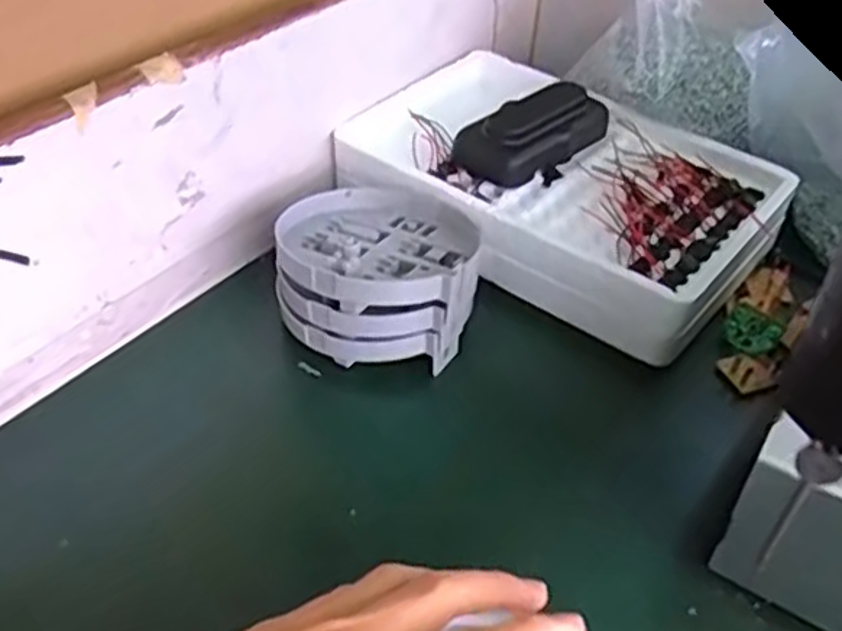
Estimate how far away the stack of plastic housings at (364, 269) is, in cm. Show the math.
Edge pixels: (274, 282), (477, 282)
Actual size: about 10.9 cm
Apparent size = 477 - 274 = 203 px
Focal length: about 850 px
Depth = focal length * actual size / apparent size = 850 * 10.9 / 203 = 45.6 cm
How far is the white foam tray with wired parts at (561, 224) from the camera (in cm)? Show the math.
Edge pixels: (349, 119), (745, 279)
Actual size: about 25.8 cm
Apparent size = sqrt((745 - 349)^2 + (279 - 119)^2) = 427 px
Depth = focal length * actual size / apparent size = 850 * 25.8 / 427 = 51.4 cm
